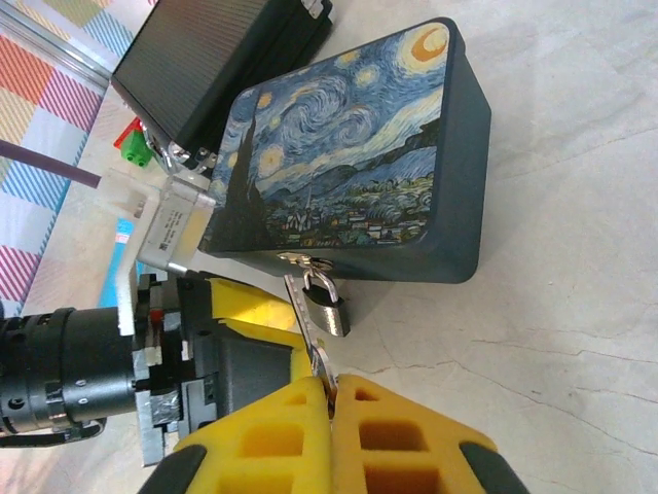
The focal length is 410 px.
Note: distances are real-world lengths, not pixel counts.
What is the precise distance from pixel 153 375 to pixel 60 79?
0.828 meters

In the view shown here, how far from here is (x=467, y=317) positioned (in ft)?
0.741

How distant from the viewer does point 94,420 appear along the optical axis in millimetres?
200

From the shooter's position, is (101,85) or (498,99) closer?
(498,99)

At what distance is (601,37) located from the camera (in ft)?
0.766

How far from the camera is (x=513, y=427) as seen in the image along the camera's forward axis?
19.5 cm

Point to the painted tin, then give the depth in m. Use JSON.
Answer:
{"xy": [349, 155], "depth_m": 0.216}

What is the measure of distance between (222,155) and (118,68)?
371mm

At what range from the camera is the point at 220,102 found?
0.363 metres

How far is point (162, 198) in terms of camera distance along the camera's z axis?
0.604ft

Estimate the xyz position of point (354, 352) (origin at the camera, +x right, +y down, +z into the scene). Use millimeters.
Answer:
(19, 67, 261)

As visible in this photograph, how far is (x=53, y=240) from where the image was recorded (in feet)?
2.172

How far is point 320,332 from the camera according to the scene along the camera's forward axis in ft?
0.926

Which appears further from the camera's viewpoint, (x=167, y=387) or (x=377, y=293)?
(x=377, y=293)

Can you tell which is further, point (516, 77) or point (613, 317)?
point (516, 77)

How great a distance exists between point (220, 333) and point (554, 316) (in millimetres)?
164

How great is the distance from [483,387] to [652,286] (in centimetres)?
9.0

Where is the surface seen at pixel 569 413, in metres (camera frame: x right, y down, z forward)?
(0.113, 0.076, 0.184)

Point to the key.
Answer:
(314, 345)
